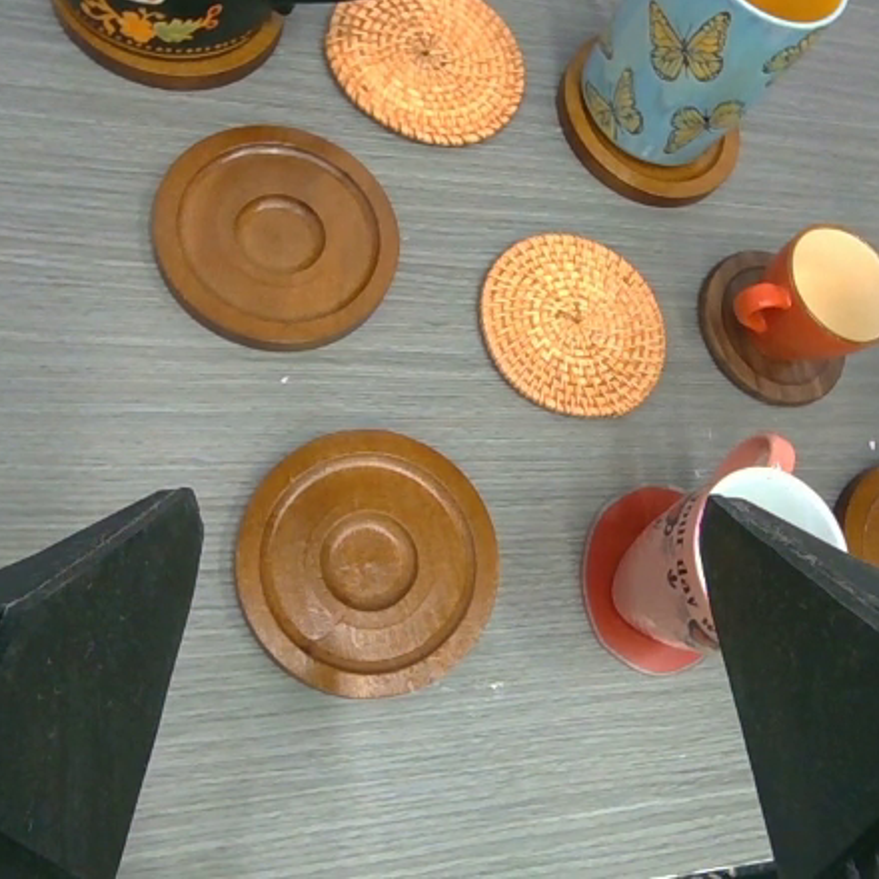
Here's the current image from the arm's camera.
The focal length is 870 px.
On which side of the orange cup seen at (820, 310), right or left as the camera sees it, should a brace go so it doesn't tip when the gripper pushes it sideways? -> right
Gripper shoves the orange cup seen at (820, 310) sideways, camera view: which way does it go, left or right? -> right
